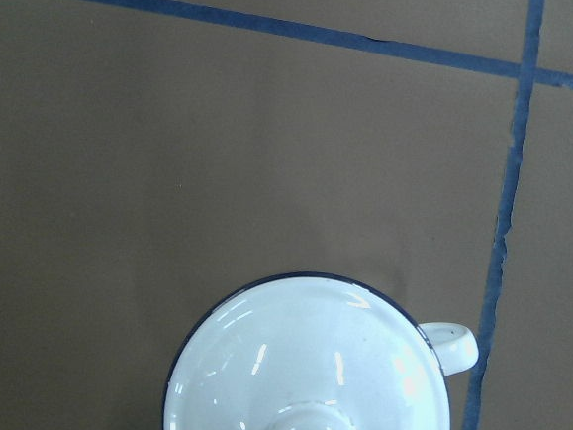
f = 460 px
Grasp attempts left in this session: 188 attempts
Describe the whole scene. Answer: A plain brownish-grey surface is crossed by two blue lines that meet near the upper right. At the bottom, partly out of frame, is a shiny white round piece with a dark edge and a white handle on its right side.
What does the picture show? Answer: A round, glossy white object with a dark rim and a small side handle sits on a brownish-grey surface marked with blue lines.
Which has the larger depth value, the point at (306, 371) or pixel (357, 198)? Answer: pixel (357, 198)
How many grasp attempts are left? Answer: There are 188 attempts left.
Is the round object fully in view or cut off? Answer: Cut off at the bottom
